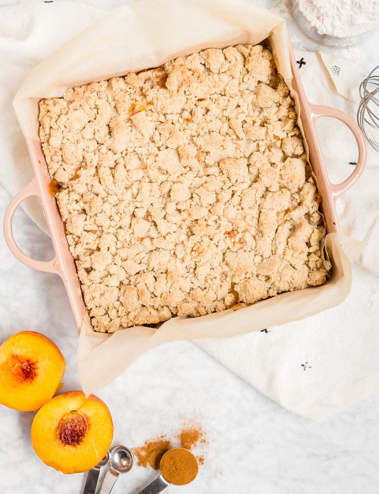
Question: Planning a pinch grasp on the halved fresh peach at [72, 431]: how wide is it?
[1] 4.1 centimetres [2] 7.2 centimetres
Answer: 2

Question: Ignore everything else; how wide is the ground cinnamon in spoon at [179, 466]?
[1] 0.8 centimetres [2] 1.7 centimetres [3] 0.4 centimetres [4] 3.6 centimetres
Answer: 4

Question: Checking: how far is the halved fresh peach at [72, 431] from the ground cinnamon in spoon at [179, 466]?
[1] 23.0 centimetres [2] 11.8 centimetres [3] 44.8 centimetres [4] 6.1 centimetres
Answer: 2

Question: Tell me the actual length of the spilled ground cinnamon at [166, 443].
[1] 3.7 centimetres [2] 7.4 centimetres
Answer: 2

